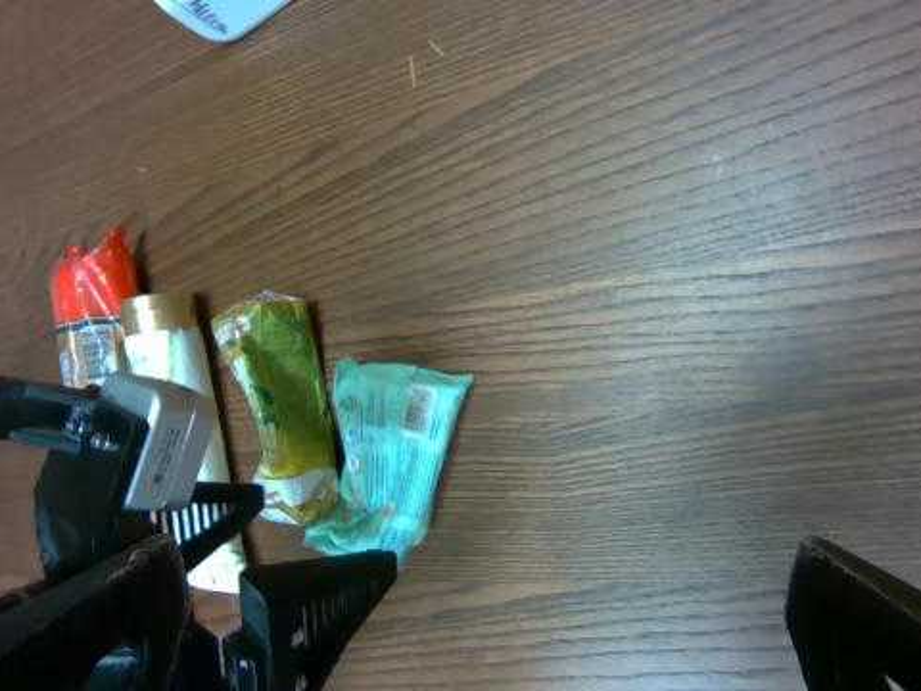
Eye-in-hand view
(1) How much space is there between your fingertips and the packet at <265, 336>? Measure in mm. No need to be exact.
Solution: My estimate: 312 mm.
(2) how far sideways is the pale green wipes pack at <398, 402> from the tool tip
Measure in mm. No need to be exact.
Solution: Roughly 51 mm left for the pale green wipes pack at <398, 402>.
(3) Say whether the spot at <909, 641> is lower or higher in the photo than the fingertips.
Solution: In the photo, the spot at <909, 641> appears lower than the fingertips.
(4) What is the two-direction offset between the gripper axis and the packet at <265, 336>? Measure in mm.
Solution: To center the packet at <265, 336> on the tool axis, the gripper moves 134 mm left and 82 mm down.
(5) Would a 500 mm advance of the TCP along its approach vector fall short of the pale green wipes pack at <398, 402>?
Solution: nope
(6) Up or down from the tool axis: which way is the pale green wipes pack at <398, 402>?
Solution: For pointing at the pale green wipes pack at <398, 402>, the required vertical shift in the end effector's frame is down.
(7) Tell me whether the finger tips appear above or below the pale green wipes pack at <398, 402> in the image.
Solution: In the image, the finger tips are below the pale green wipes pack at <398, 402>.
